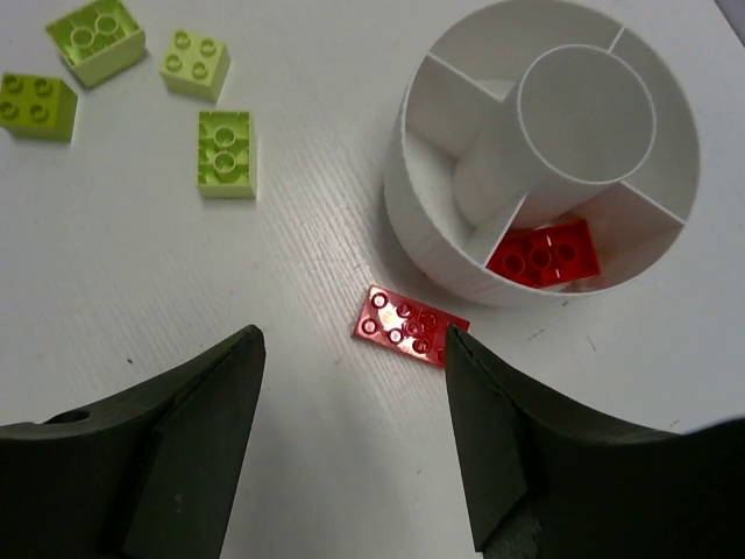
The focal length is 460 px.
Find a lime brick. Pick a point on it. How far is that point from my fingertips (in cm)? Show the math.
Where the fingertips would meet: pixel (353, 337), depth ~ 14.9 cm
Lime brick: pixel (99, 40), depth ~ 27.1 cm
Ahead = object depth - fingertip depth = 27.1 - 14.9 = 12.2 cm
Right of the fingertips ~ -15.8 cm
Down from the fingertips ~ -16.5 cm
Total distance = sqrt(ahead**2 + right**2 + down**2) = sqrt(12.2**2 + (-15.8)**2 + (-16.5)**2) = 25.9 cm
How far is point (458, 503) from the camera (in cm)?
27.6
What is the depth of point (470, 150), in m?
0.242
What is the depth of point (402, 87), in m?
0.309
